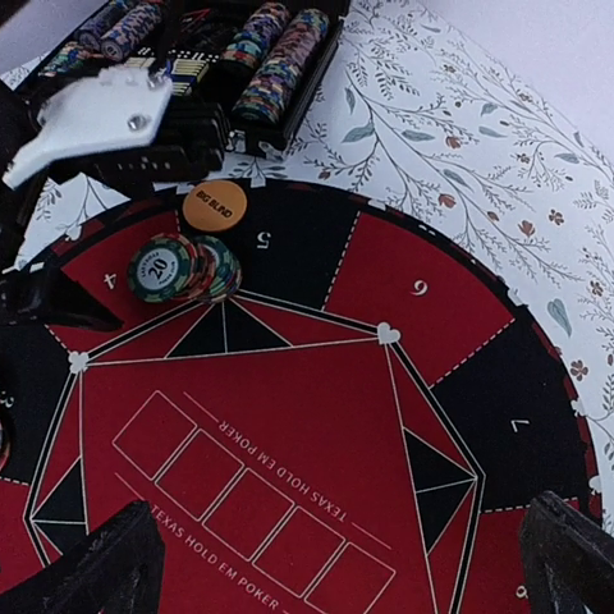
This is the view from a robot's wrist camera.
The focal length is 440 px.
Q: For the orange disc at (215,205), what's the left/right correction for the gripper (mm)? No need to be exact.
A: 89 mm left
Q: What's the along-axis gap between the gripper tips and the orange disc at (215,205) (mm)? No need to be exact.
A: Approx. 249 mm
